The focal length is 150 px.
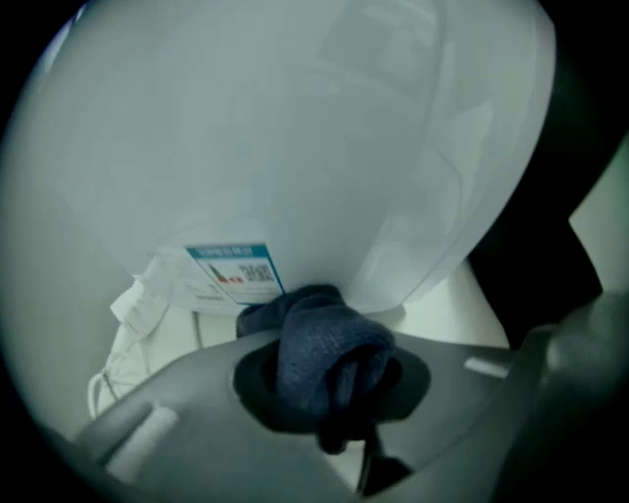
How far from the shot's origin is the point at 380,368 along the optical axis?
0.194ft

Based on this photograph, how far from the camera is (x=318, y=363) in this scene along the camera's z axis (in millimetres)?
57

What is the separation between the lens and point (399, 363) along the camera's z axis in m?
0.060

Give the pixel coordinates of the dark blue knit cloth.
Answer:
(324, 343)
